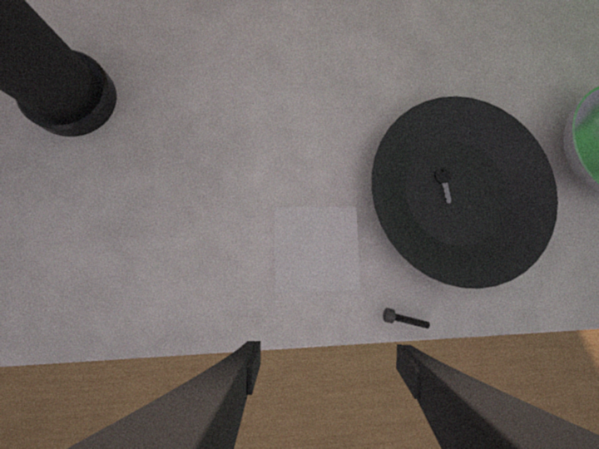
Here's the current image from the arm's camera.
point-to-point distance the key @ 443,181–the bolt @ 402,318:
0.164 meters
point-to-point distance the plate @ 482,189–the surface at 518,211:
0.048 meters
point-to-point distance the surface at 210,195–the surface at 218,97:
0.115 meters
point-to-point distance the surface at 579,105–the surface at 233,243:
0.424 meters
